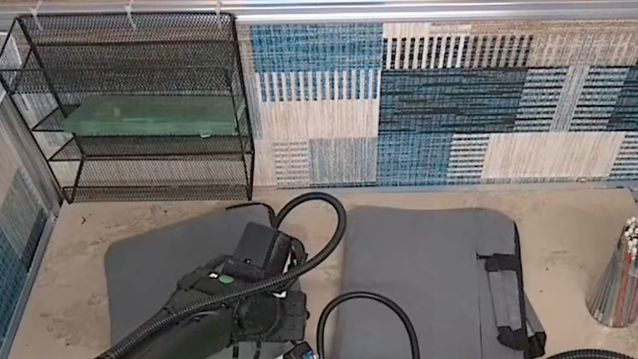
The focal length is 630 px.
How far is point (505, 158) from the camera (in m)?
1.236
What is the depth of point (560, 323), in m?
1.040
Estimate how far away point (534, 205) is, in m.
1.216
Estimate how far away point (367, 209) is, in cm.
120.5
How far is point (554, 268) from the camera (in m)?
1.120
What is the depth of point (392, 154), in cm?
121.6
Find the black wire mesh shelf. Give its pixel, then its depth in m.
(126, 106), 0.996 m
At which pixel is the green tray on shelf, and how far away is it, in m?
(156, 117), 0.951 m
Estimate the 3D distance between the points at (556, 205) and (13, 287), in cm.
101.5
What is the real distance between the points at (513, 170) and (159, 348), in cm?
90.1
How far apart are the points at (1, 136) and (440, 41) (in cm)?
76.5
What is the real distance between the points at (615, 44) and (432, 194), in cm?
41.2
